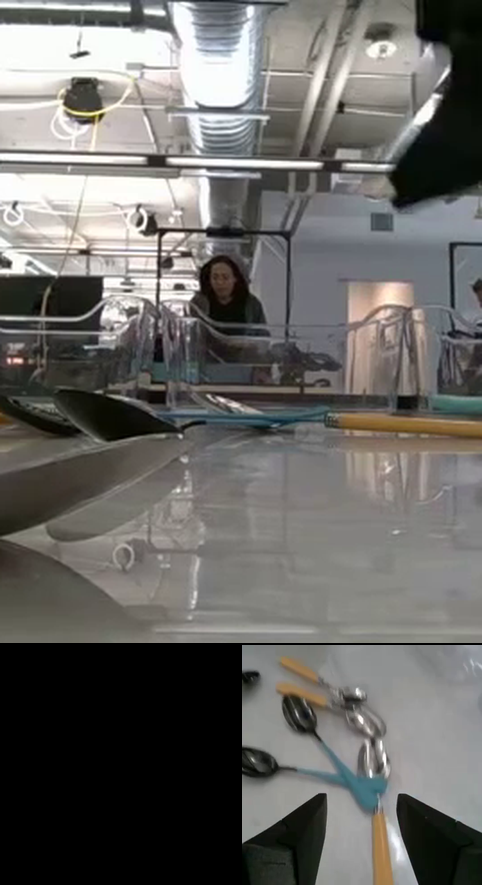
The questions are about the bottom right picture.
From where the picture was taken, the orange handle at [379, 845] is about 23.1 cm away.
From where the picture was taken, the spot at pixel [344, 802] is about 25.9 cm away.
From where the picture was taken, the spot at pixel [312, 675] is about 35.8 cm away.
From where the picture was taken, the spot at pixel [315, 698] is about 32.8 cm away.
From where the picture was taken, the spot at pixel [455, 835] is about 6.8 cm away.
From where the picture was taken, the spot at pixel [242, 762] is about 24.6 cm away.
